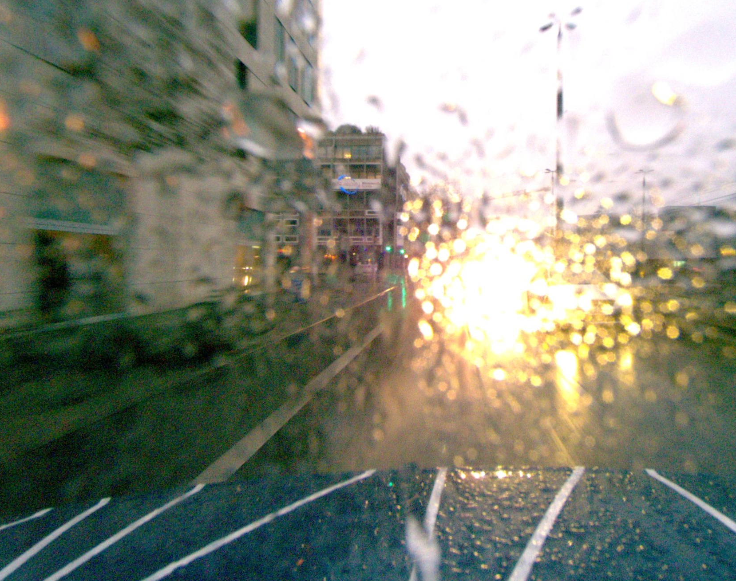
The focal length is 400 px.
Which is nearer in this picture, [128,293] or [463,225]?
[128,293]

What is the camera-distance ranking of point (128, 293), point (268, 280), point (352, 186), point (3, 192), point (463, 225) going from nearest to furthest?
1. point (3, 192)
2. point (128, 293)
3. point (268, 280)
4. point (352, 186)
5. point (463, 225)

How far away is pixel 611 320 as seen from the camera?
864cm

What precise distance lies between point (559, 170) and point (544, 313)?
1425 cm

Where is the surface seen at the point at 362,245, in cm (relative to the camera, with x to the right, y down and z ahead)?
(-26, -698, 6274)

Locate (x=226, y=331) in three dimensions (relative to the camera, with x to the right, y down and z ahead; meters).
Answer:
(-2.87, 0.84, 9.44)

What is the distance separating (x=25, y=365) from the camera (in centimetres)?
519

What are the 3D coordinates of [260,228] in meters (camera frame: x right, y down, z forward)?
(-4.29, -2.65, 18.05)

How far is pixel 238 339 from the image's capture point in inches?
360

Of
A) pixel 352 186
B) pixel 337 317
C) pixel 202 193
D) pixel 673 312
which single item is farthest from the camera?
pixel 352 186

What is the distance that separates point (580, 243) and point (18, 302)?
37.2ft

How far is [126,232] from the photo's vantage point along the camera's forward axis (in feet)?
37.2

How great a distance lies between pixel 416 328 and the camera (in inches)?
392

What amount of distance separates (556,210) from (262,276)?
49.8 ft

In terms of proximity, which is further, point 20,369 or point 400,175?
point 400,175

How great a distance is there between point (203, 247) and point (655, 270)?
44.4 feet

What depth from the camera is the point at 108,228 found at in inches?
431

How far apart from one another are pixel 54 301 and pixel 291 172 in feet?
25.9

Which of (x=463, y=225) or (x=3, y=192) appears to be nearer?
(x=3, y=192)

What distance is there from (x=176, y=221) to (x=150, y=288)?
212 cm

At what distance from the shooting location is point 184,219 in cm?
1329

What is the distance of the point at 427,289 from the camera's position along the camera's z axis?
4289 cm

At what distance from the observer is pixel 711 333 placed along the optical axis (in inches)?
263
